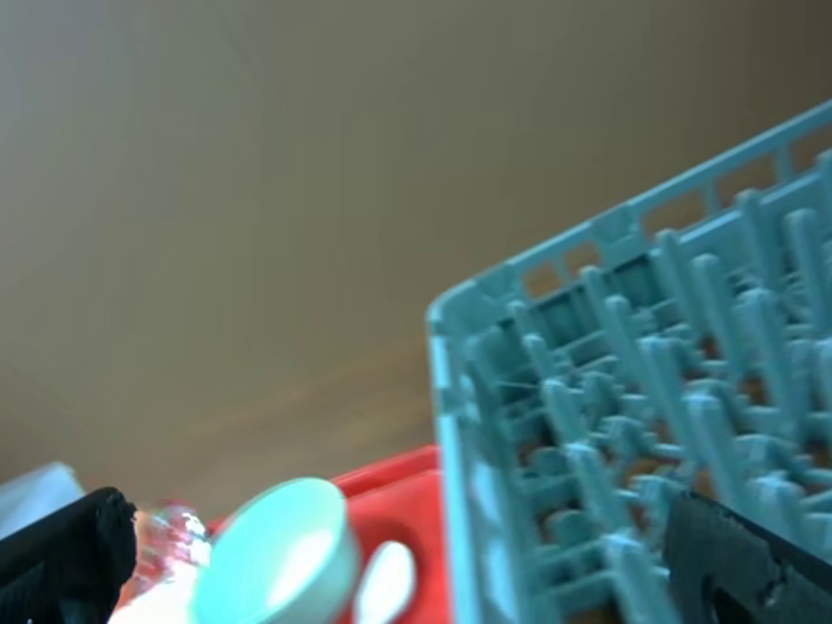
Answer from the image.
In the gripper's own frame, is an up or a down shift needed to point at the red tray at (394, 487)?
Down.
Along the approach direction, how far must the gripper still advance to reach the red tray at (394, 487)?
265 millimeters.
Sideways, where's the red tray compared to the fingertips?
5 millimeters left.
